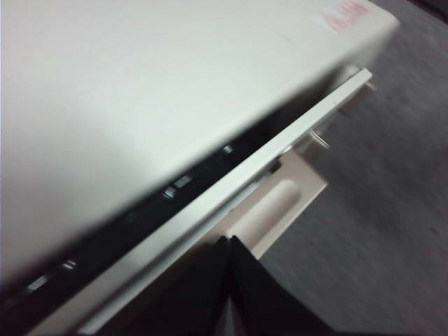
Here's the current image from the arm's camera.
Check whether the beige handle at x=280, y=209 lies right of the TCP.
Yes.
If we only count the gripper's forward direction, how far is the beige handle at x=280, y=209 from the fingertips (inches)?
0.7 inches ahead.
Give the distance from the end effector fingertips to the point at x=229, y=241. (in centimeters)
approx 1.0 centimeters
